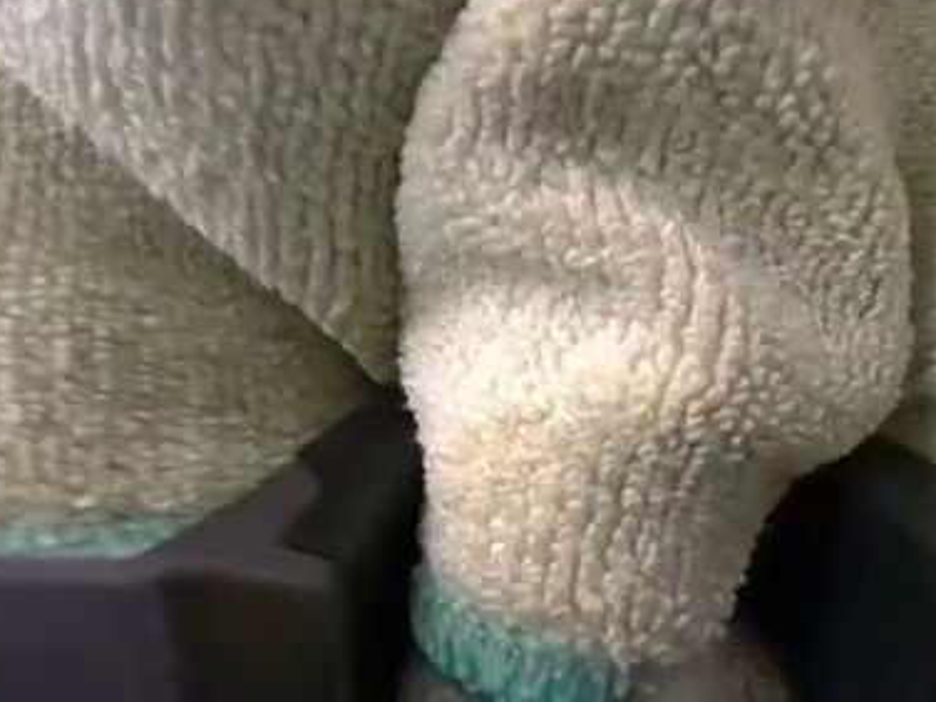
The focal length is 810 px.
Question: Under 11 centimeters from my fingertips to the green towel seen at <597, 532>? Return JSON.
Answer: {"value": true}

